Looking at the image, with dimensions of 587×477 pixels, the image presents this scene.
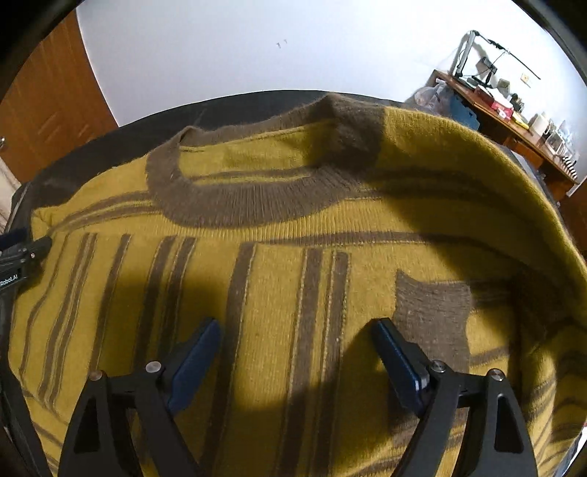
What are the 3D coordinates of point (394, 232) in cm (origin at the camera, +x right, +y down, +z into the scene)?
(6.4, -1.3, 13.8)

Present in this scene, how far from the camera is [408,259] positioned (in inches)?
5.08

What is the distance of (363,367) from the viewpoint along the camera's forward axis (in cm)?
9.9

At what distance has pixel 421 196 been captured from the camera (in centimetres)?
14.1

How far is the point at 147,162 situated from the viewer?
164 millimetres

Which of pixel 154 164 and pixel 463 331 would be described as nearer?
pixel 463 331

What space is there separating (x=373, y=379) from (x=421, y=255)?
83 millimetres

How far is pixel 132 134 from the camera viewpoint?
8.29 inches

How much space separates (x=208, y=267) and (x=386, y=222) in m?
0.117

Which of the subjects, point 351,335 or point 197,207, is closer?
point 351,335

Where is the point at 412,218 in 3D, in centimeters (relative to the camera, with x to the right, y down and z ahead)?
(8.0, -2.4, 14.0)

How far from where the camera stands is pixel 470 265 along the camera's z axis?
12.4 cm

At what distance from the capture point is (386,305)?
0.377 ft

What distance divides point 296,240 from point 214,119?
185 millimetres

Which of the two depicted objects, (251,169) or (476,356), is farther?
(251,169)

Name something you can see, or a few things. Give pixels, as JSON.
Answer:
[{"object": "cluttered desk", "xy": [514, 117]}]

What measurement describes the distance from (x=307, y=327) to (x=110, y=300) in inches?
5.34

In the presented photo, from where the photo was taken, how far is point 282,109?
214 millimetres
